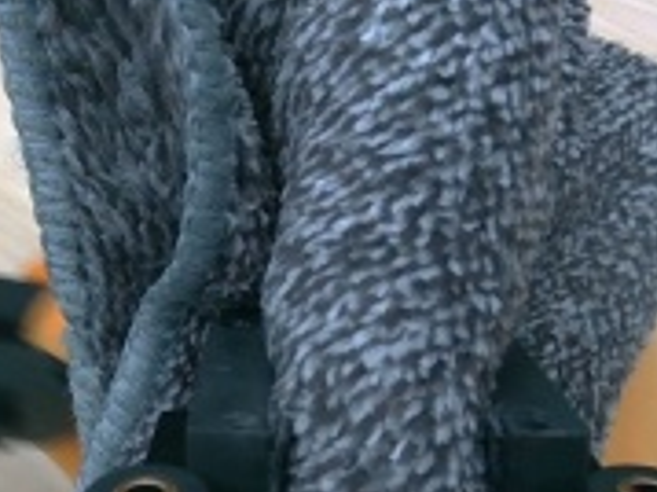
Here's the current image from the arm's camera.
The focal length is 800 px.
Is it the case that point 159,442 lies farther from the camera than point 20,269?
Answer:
Nope.
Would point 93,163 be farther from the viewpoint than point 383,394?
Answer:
Yep.
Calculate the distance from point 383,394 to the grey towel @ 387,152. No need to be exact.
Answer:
The distance is about 1 in.
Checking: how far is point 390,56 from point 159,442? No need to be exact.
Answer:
They're about 2 in apart.
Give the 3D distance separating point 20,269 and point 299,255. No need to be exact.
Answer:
Estimated: 9 in.
